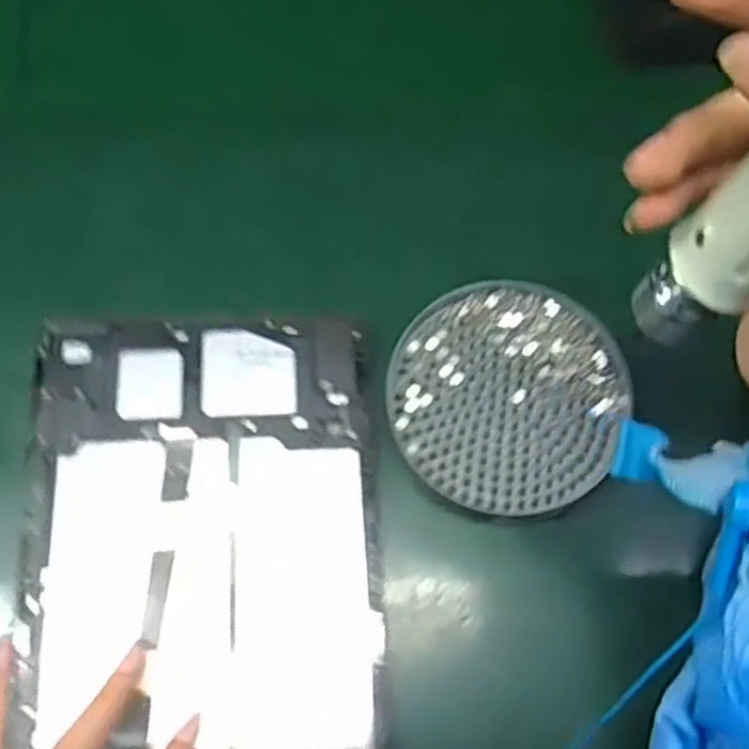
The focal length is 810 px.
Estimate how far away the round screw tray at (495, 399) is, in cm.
39.1
